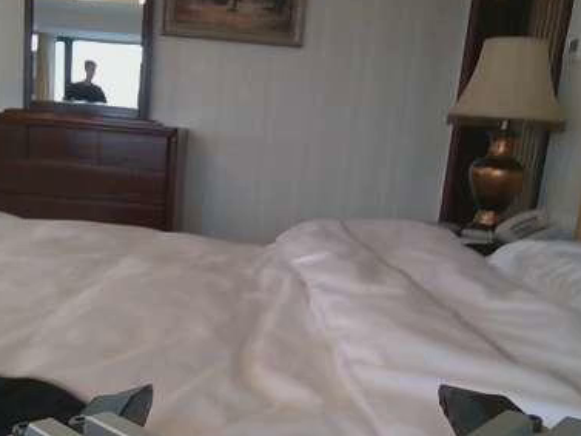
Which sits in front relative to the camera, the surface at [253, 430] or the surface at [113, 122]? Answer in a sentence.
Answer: From the camera's viewpoint, the closer of the surface at [253, 430] and the surface at [113, 122] is the surface at [253, 430].
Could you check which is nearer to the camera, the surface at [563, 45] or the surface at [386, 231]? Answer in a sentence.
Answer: Depth-wise, of the surface at [563, 45] and the surface at [386, 231], the nearer is the surface at [386, 231].
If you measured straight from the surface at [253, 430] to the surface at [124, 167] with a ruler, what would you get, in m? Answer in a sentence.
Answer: Going straight from the surface at [253, 430] to the surface at [124, 167] covers 2.69 m.
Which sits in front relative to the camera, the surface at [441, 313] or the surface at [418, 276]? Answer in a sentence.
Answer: Weighing the surface at [441, 313] against the surface at [418, 276] for camera distance, the nearer is the surface at [441, 313].
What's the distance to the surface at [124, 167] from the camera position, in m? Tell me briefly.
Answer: The depth of the surface at [124, 167] is 3.11 m.
